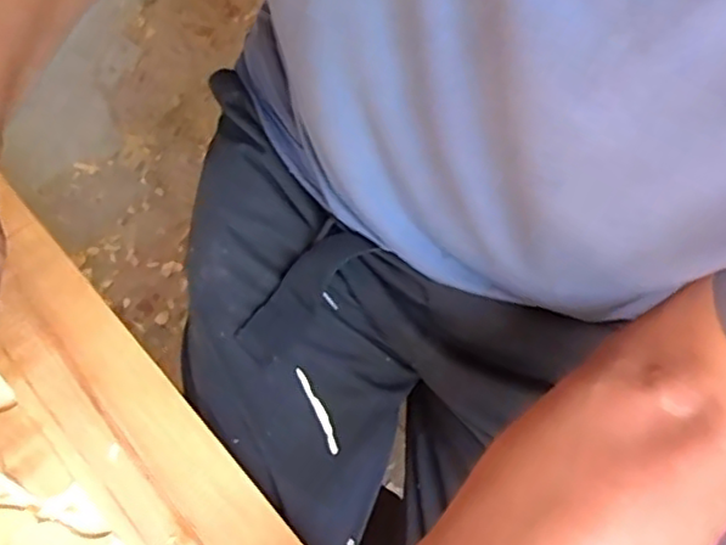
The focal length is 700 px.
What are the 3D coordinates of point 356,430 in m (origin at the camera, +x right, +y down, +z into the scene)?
(-0.005, 0.108, 0.484)

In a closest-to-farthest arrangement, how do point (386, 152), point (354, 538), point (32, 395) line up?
1. point (386, 152)
2. point (32, 395)
3. point (354, 538)

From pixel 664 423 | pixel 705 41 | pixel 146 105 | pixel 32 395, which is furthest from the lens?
pixel 146 105

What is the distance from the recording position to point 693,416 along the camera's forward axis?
29.7 cm

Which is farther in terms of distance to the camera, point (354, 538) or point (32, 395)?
point (354, 538)

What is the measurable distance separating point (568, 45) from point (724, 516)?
198 mm

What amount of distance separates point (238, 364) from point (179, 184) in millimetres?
799

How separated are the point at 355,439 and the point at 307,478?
0.162 ft

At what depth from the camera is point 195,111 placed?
1.25 meters

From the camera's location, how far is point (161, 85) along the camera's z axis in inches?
49.72

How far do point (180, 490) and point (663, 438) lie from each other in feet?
0.85

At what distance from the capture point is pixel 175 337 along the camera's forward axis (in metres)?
1.06

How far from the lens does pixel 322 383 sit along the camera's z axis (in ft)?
1.52

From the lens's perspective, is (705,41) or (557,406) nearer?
(705,41)

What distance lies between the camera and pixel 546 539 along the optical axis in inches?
10.92

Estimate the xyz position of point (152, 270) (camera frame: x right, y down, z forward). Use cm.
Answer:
(-33.8, -0.3, 110.2)

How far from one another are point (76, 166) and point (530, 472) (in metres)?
1.04

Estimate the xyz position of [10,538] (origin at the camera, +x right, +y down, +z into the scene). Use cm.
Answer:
(-20.4, 15.3, 39.2)

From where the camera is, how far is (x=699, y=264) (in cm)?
27.0

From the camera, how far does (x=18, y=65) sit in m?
0.32

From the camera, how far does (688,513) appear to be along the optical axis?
28.8cm

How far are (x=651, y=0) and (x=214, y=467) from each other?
0.33 meters

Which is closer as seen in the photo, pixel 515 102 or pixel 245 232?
pixel 515 102
